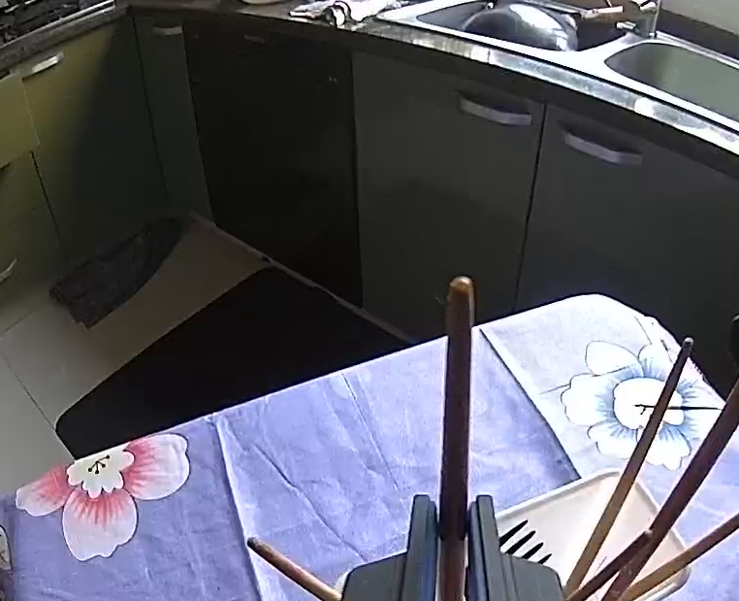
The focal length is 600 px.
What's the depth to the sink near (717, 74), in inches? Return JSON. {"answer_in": 37.7}
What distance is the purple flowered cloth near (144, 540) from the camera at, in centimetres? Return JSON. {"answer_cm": 39.0}
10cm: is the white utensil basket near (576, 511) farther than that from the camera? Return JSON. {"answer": true}
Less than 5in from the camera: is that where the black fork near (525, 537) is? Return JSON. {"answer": false}
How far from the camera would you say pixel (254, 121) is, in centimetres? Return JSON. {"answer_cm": 137.6}
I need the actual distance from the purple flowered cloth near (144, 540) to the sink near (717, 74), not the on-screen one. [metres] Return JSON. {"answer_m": 1.178}
